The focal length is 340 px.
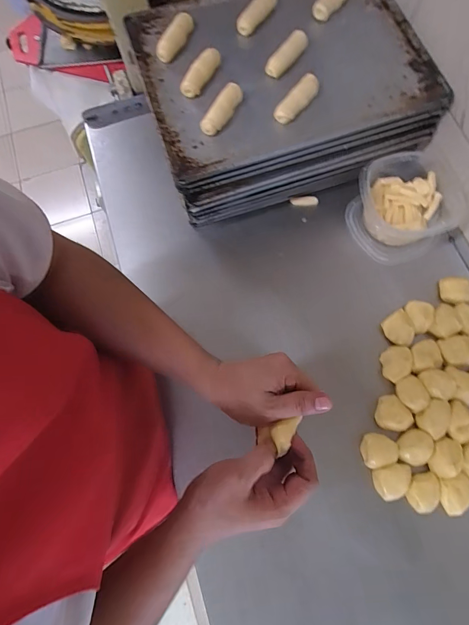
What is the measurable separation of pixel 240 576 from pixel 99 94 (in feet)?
3.55

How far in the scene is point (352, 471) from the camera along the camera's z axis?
0.53 meters

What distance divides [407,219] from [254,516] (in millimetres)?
571

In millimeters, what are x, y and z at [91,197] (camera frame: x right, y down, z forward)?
(-777, -634, 1852)

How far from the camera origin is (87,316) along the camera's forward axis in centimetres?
34.3

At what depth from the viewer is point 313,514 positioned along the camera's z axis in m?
0.51

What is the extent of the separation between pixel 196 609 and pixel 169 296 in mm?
1203

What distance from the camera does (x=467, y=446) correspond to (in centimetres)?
51.5

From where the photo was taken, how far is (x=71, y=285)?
1.132 feet

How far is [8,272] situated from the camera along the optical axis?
0.29 meters

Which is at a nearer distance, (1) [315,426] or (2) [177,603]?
(1) [315,426]

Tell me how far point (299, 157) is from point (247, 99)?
0.12 m

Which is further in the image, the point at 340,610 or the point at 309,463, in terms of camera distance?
the point at 340,610

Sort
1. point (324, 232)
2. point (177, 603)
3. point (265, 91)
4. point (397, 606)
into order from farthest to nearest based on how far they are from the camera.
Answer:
point (177, 603), point (324, 232), point (265, 91), point (397, 606)

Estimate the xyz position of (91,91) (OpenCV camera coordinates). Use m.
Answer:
(-0.370, -0.578, 0.879)

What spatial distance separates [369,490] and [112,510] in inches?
15.71

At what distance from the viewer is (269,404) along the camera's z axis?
0.34 m

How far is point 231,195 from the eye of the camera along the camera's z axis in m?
0.57

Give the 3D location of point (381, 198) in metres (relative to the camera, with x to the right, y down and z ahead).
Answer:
(0.274, -0.213, 0.614)

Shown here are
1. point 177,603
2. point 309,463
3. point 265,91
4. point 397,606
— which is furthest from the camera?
point 177,603

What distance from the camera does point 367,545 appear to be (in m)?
0.48

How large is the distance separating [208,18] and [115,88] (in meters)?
0.28
